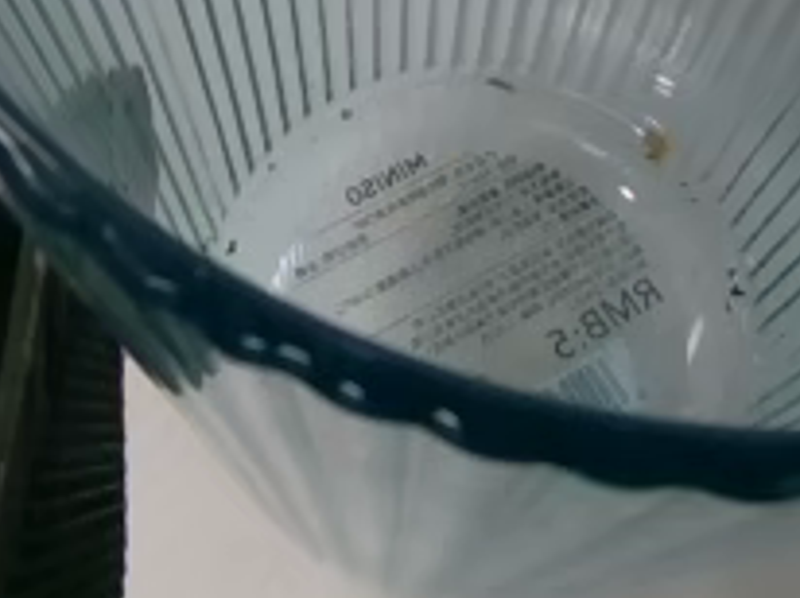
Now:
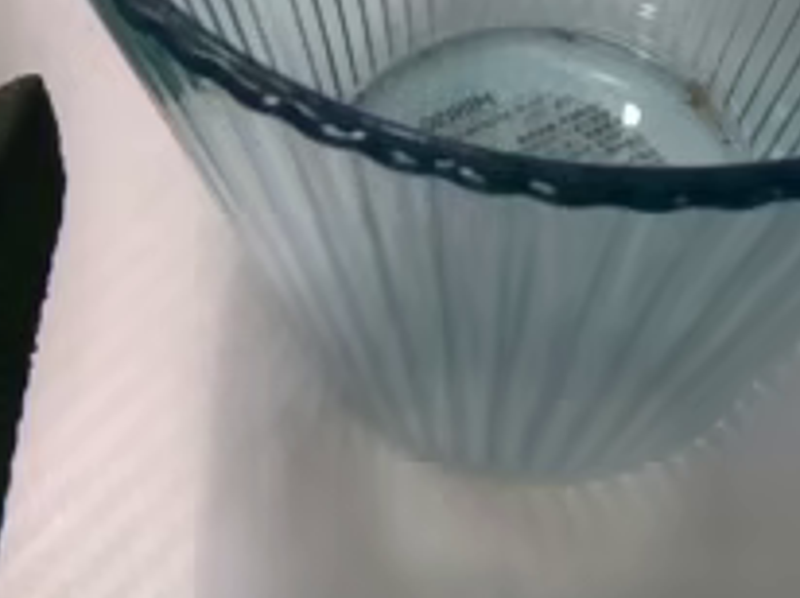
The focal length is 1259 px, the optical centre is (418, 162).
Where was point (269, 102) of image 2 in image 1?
moved
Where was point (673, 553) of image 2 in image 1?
out of view
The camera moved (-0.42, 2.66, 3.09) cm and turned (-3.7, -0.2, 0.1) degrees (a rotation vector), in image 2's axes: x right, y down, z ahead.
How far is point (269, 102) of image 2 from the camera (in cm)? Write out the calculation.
Same point in image 1: it moved, so can't triangulate
Depth by eye ≈ 7.3 cm
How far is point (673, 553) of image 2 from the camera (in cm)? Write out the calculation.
Same point in image 1: out of view, so can't triangulate
Depth by eye ≈ 16.5 cm
